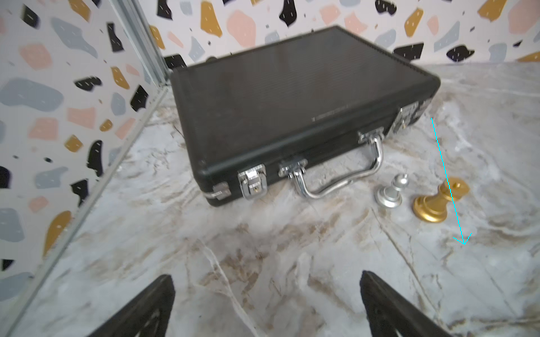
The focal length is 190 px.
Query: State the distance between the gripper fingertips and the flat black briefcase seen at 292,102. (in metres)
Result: 0.174m
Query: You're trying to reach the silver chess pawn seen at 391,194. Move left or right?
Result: Right
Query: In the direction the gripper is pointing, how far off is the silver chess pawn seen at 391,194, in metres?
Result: 0.103m
